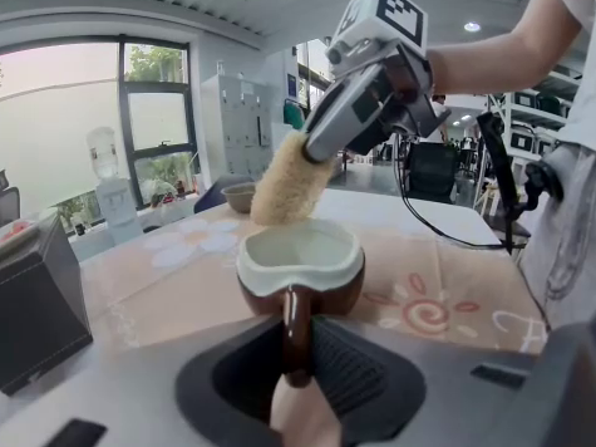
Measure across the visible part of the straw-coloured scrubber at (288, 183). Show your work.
True size ≈ 5.5 cm
Edges: (266, 170), (318, 201)
Size in pixels = √((318 − 266)² + (201 − 170)²) = 61 px
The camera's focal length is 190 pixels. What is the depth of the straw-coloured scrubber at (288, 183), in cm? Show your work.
Distance = focal length × true size ÷ size in pixels = 190 × 5.5 ÷ 61 = 17.1 cm
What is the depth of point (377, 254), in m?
0.235
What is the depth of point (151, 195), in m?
1.951
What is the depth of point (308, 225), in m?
0.166
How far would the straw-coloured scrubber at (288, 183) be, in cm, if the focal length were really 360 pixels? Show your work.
Distance = focal length × true size ÷ size in pixels = 360 × 5.5 ÷ 61 = 32.5 cm
